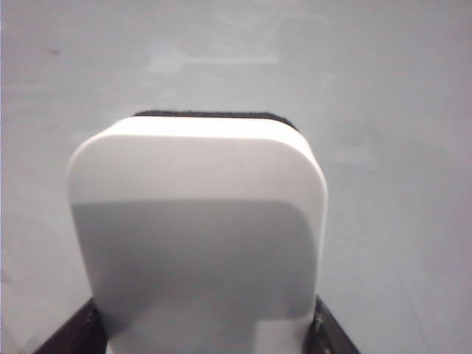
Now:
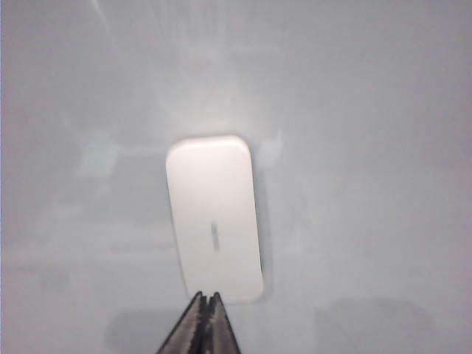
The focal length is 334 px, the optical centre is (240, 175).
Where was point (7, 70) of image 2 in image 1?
out of view
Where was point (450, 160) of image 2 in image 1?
out of view
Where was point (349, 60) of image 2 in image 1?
out of view
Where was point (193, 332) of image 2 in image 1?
on the gripper
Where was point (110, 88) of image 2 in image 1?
out of view
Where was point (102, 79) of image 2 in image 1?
out of view
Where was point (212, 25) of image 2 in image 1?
out of view
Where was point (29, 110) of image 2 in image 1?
out of view
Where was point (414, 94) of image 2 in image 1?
out of view
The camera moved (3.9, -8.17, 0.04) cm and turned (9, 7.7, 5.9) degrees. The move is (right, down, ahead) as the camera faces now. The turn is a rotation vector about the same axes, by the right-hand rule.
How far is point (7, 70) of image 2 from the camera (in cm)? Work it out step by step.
Match in image 1: out of view, so can't triangulate
Depth by eye ≈ 23.1 cm
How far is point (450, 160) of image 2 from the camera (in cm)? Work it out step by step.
Match in image 1: out of view, so can't triangulate
Depth by eye ≈ 24.0 cm
